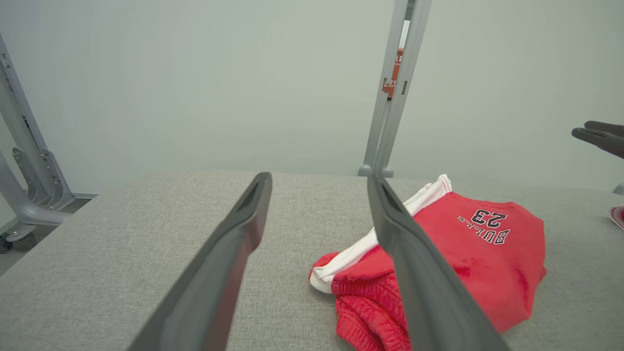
Which is nearest the camera out of the grey upright post near (389, 97) and the spot at pixel (305, 249)? Reply in plain English.

In the comparison between the grey upright post near (389, 97) and the spot at pixel (305, 249), the closer to the camera is the spot at pixel (305, 249).

Depth to the spot at pixel (150, 188), please. Reply in plain English.

In this image, the depth of the spot at pixel (150, 188) is roughly 36.4 centimetres.

I need to know which is nearer the camera, the spot at pixel (453, 196) or the spot at pixel (375, 145). Reply in plain English.

Comparing the spot at pixel (453, 196) and the spot at pixel (375, 145), the smaller distance from the camera belongs to the spot at pixel (453, 196).

Assess if the spot at pixel (127, 51) is at a larger distance from the camera than the spot at pixel (496, 120).

No

